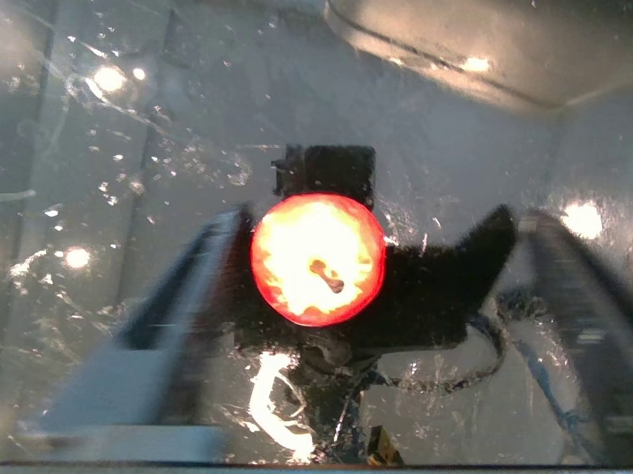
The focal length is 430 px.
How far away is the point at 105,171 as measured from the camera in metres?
0.129

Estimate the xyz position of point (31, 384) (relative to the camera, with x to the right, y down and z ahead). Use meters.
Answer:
(-0.086, 0.045, 0.136)

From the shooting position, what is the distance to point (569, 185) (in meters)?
0.127

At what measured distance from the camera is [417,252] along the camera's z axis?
13.0 centimetres

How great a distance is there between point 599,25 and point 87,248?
16.6 cm

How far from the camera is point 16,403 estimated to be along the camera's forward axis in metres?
0.136

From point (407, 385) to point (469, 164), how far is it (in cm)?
7.2

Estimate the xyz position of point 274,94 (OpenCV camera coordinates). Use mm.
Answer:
(-12, -41, 126)

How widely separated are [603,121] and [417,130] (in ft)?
0.190

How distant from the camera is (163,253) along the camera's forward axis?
13.2cm

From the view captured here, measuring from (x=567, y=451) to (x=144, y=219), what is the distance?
0.509 ft

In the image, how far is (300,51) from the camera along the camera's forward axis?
0.125 meters

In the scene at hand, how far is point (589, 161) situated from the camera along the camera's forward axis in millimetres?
126

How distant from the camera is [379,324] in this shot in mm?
132

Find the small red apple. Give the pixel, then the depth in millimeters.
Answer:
(318,259), 103 millimeters
